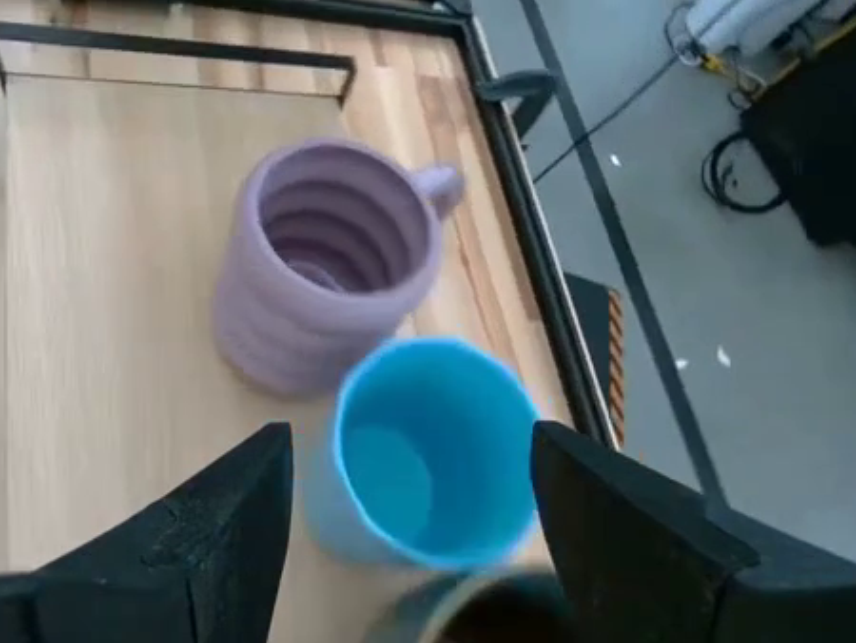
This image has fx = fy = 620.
the ribbed lavender mug located at (333, 255) width across - 81 mm
the ribbed lavender mug located at (333, 255) maximum length - 116 mm
camera depth of the blue mug located at (417, 489) - 314 mm
lens-to-ribbed lavender mug located at (333, 255) distance - 295 mm
